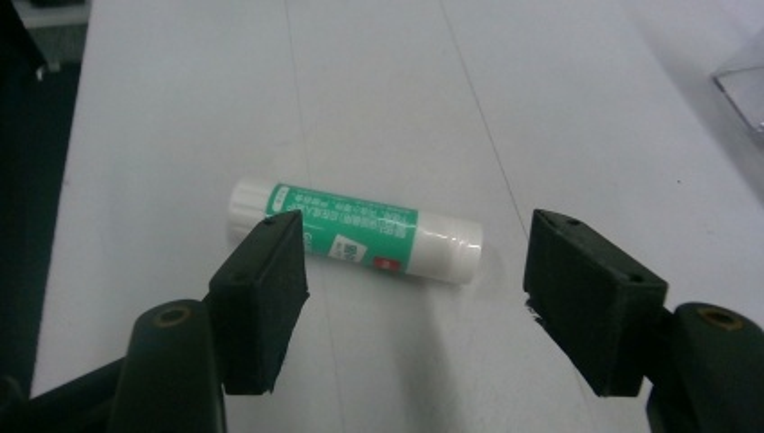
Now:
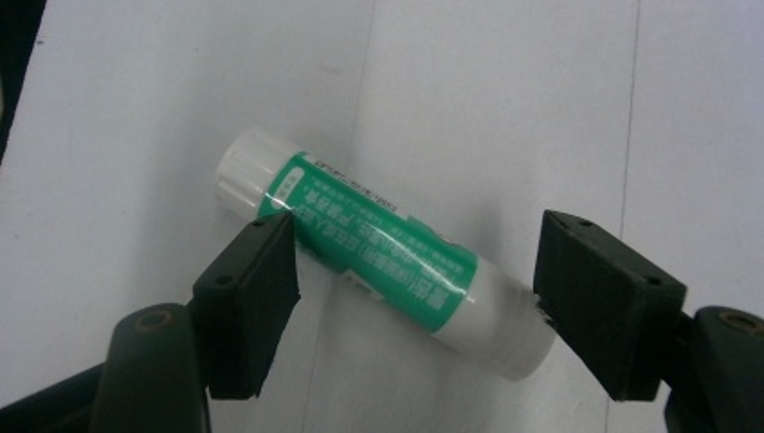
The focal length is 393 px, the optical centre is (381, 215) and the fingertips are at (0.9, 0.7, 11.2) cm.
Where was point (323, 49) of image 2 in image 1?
[273, 130]
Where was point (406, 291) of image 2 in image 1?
[379, 233]
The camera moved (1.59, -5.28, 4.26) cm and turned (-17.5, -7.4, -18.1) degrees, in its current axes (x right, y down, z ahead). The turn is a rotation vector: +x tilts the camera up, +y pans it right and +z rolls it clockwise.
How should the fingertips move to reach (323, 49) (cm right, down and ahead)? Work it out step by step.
In image 1: (273, 130)
Lens distortion: small
Without the rotation = (273, 130) rotated by (17.5, 7.4, 18.1) degrees = (370, -30)
Parallax in y = -30 - 49 = -79 px
Pixels from centre = -30 - 215 = -245 px
Depth = (focal length · move down - pixels from centre · move ahead) / parallax = (393 · (-5.28) - (-245) · 4.26) / (-79) = (-2075.04 - (-1043.7)) / (-79) = -1031.34 / (-79) = 13.1 cm
Right of the camera = (x - centre x) · depth / focal length = (323 - 381) · 13.1 / 393 = -1.9 cm
Down from the camera = (y - centre y) · depth / focal length = (49 - 215) · 13.1 / 393 = -5.5 cm
Offset = (right, down, depth) - fingertips = (-1.9, -5.5, 13.1) - (0.9, 0.7, 11.2) = (-2.8, -6.2, 1.9) cm
Between the fingers? no
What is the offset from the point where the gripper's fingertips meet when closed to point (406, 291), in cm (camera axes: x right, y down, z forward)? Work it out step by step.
In image 1: (379, 233)
Lens distortion: small
Without the rotation = (379, 233) rotated by (17.5, 7.4, 18.1) degrees = (444, 119)
Parallax in y = 119 - 291 = -172 px
Pixels from centre = 119 - 215 = -96 px
Depth = (focal length · move down - pixels from centre · move ahead) / parallax = (393 · (-5.28) - (-96) · 4.26) / (-172) = (-2075.04 - (-408.96)) / (-172) = -1666.08 / (-172) = 9.7 cm
Right of the camera = (x - centre x) · depth / focal length = (406 - 381) · 9.7 / 393 = 0.6 cm
Down from the camera = (y - centre y) · depth / focal length = (291 - 215) · 9.7 / 393 = 1.9 cm
Offset = (right, down, depth) - fingertips = (0.6, 1.9, 9.7) - (0.9, 0.7, 11.2) = (-0.3, 1.2, -1.5) cm
Between the fingers? yes
